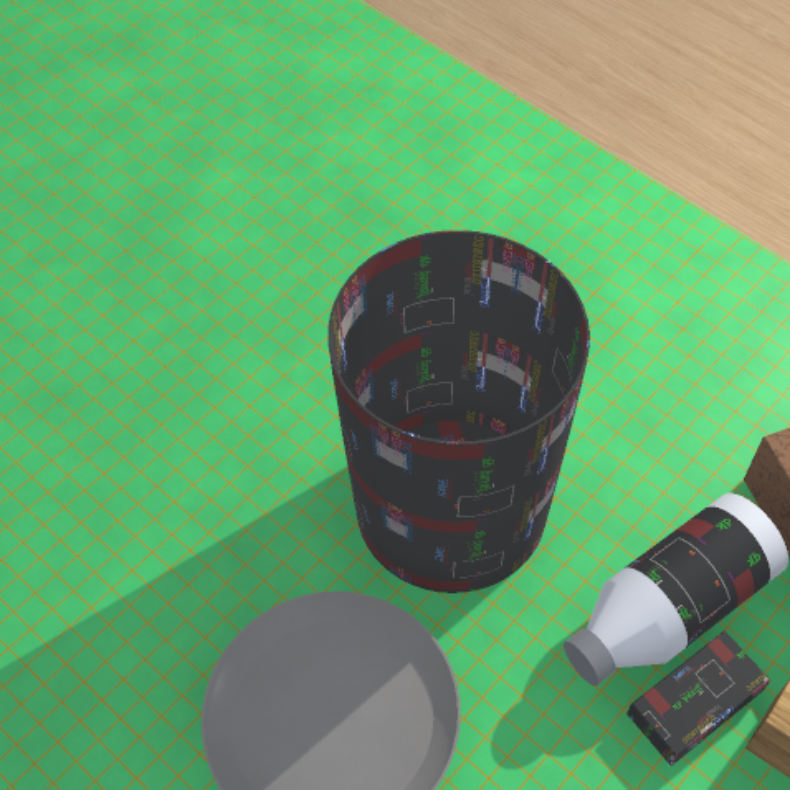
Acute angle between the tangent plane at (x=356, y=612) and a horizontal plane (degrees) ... 34 degrees
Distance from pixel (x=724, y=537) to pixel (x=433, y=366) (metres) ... 0.202 meters
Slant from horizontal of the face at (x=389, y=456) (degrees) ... 89 degrees
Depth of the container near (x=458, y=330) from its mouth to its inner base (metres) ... 0.184 meters
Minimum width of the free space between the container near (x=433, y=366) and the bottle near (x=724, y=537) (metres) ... 0.049 meters
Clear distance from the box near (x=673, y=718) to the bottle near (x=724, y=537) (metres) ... 0.006 meters
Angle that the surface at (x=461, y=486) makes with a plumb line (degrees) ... 1 degree
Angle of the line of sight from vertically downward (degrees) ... 33 degrees
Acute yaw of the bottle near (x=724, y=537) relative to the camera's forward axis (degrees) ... 56 degrees
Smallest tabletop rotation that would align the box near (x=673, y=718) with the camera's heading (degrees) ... 56 degrees
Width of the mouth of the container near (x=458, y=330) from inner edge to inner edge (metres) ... 0.130 meters
